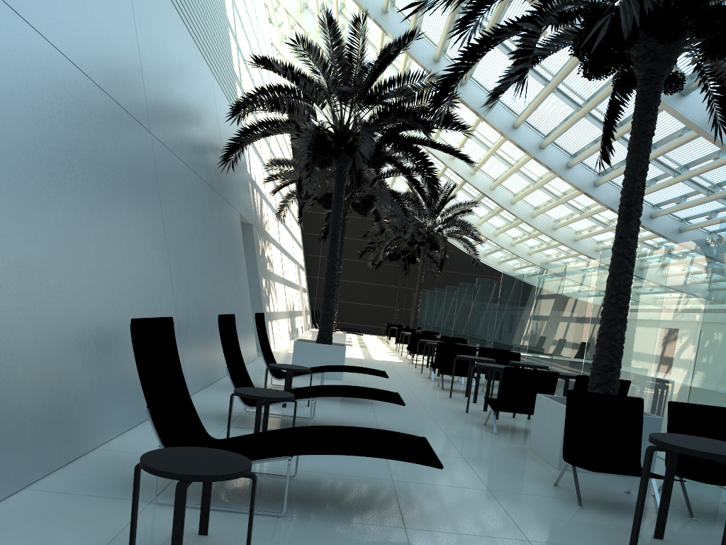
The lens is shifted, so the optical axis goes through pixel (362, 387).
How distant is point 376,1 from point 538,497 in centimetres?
1661

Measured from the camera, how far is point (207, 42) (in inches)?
476

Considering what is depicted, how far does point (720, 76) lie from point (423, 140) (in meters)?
5.49

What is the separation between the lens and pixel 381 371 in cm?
987

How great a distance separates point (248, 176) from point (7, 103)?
12.2 metres

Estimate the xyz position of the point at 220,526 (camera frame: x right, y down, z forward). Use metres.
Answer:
(-0.85, 0.83, 3.67)

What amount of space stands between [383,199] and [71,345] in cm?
1231

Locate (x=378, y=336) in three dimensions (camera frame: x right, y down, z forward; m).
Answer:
(0.87, -2.90, 35.25)

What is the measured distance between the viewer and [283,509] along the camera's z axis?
3.94m

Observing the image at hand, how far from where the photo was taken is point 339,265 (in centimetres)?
1783

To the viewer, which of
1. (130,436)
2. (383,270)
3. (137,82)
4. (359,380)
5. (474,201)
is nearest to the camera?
(130,436)

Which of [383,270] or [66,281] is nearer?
[66,281]

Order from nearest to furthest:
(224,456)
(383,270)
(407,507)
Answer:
(224,456) → (407,507) → (383,270)

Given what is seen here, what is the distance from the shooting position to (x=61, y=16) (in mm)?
5278

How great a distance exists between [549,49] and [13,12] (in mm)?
5871

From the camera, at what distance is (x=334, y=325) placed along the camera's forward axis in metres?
18.1

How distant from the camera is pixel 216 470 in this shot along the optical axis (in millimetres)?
3023

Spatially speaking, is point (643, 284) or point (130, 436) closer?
point (130, 436)

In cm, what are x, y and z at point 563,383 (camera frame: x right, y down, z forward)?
(361, -7, 1116)

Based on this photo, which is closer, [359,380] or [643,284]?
[643,284]

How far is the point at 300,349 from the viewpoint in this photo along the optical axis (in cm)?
1175

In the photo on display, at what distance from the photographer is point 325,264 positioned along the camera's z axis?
119ft

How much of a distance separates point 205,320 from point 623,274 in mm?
5920
